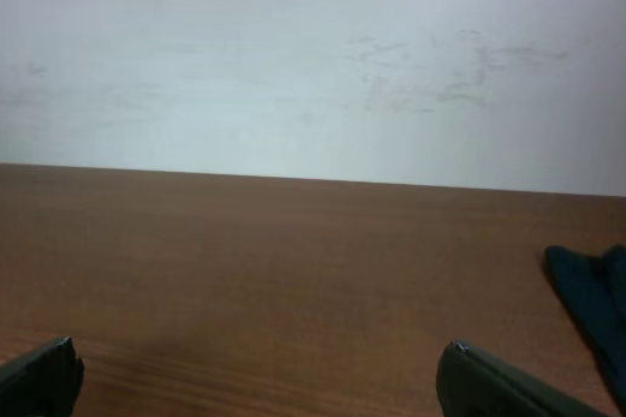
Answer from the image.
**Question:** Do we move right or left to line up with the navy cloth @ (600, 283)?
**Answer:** Right

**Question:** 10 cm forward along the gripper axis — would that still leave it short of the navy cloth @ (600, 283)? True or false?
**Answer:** True

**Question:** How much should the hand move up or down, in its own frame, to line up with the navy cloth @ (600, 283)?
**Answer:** 14.3 cm down

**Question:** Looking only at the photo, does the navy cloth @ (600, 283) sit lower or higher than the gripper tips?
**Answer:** Higher

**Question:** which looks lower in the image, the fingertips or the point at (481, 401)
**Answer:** The point at (481, 401)

